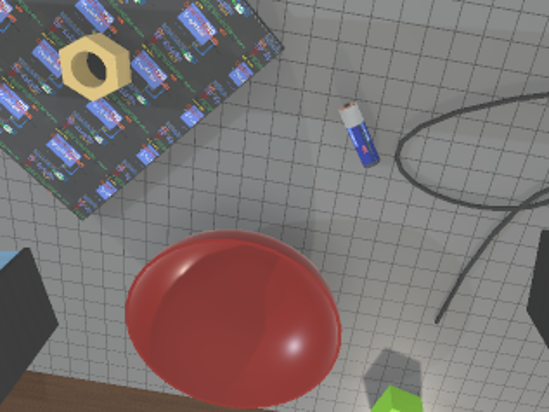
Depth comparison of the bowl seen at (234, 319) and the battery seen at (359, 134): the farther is the bowl.
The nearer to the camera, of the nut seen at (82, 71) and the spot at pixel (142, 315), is the nut seen at (82, 71).
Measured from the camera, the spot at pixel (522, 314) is 16 inches away.
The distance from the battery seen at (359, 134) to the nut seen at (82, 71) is 8 inches.
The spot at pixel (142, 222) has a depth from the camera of 16 inches.
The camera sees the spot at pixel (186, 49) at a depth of 13 inches.
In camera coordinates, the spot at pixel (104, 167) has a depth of 15 inches.
